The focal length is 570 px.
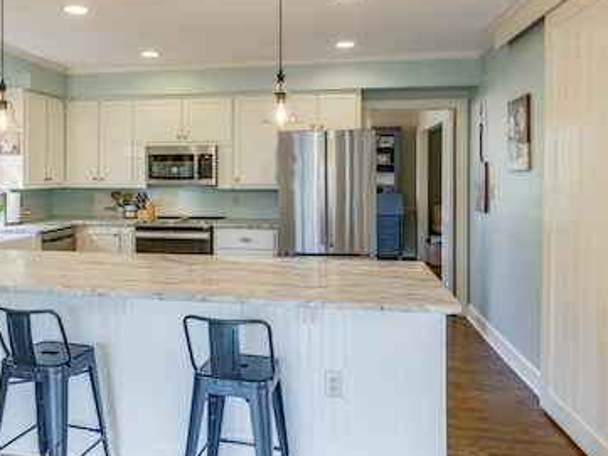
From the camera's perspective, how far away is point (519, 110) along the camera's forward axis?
3.90 metres

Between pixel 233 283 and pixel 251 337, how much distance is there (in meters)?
0.28

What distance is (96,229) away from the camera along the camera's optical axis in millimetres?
5080

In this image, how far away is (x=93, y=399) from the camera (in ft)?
8.55

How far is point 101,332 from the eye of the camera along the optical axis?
102 inches

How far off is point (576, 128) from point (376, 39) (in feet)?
6.09

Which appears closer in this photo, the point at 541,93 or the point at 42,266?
the point at 42,266

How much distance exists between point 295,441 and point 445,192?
351 cm

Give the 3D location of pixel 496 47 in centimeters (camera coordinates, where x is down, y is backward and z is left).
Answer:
(-127, -415, -132)

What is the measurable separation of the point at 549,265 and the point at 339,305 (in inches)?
65.5

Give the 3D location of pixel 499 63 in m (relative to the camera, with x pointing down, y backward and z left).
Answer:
(-1.24, -4.41, -1.43)

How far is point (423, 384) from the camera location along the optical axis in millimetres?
2501

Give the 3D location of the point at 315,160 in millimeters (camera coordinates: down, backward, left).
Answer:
(-546, -4620, -81)

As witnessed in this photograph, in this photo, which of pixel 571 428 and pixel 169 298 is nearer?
pixel 169 298

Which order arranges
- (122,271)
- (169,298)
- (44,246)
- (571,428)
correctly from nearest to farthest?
1. (169,298)
2. (122,271)
3. (571,428)
4. (44,246)

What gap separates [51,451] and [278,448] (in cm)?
90

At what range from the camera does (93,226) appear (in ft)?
16.7

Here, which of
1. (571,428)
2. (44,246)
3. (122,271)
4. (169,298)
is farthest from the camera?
(44,246)

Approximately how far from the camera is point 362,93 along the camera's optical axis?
5222 millimetres

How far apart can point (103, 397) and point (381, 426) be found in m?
1.24

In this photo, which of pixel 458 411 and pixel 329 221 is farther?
pixel 329 221

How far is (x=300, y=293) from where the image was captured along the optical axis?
2.28 meters

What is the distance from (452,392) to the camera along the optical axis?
149 inches
